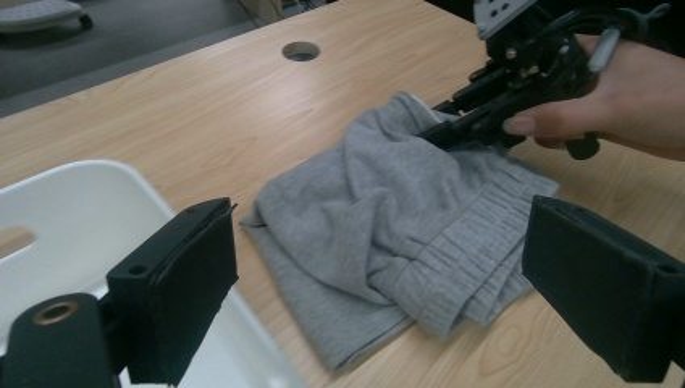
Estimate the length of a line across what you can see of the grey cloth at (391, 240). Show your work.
Actual size ≈ 20.1 cm
Endpoints: (290, 308), (512, 160)
Size in the image = √((512 - 290)² + (308 - 160)²) = 267 px
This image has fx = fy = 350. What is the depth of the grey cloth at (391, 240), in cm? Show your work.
Depth = focal length × actual size / size in the image = 350 × 20.1 / 267 = 26.3 cm
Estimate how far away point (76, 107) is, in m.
0.371
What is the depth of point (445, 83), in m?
0.424
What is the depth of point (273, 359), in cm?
15.1
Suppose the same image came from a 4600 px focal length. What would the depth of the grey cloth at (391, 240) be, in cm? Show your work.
Depth = focal length × actual size / size in the image = 4600 × 20.1 / 267 = 346.3 cm
